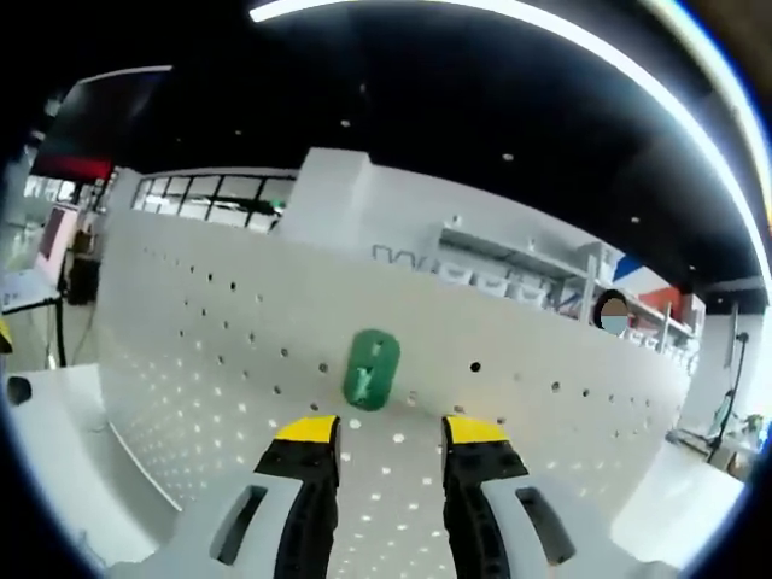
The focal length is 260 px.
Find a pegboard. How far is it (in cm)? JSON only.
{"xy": [217, 350], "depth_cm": 14.4}
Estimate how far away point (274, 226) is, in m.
2.39
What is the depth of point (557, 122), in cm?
130.3
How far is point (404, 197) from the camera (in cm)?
262.2
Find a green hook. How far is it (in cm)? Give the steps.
Pixel: (370, 369)
Opposite edges: (347, 364), (395, 376)
Span in pixels = sqrt((395 - 347)^2 + (376 - 364)^2) = 49 px
Physical span: about 2.6 cm
Depth = focal length * physical span / span in pixels = 260 * 2.6 / 49 = 13.8 cm
